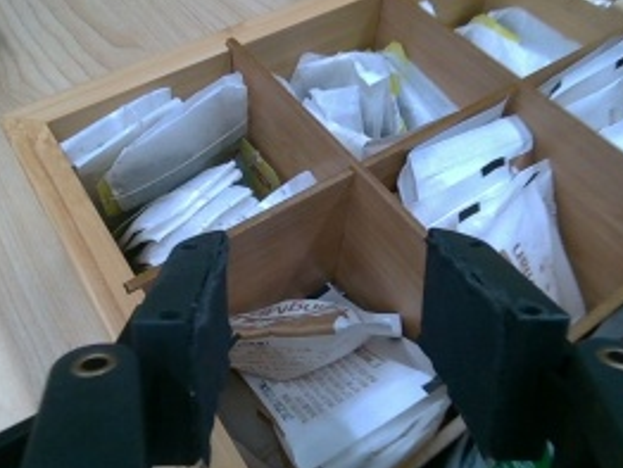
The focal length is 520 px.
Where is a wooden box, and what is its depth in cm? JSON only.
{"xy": [338, 236], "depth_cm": 16.9}
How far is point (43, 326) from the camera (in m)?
0.201
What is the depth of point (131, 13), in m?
0.317
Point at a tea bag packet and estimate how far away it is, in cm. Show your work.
Position in the image: (189, 143)
Edge pixels: (112, 191), (245, 103)
Size in pixels = sqrt((245 - 112)**2 + (191 - 103)**2) = 159 px
Actual size ~ 5.5 cm
Depth = focal length * actual size / size in pixels = 520 * 5.5 / 159 = 18.0 cm
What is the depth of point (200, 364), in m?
0.073
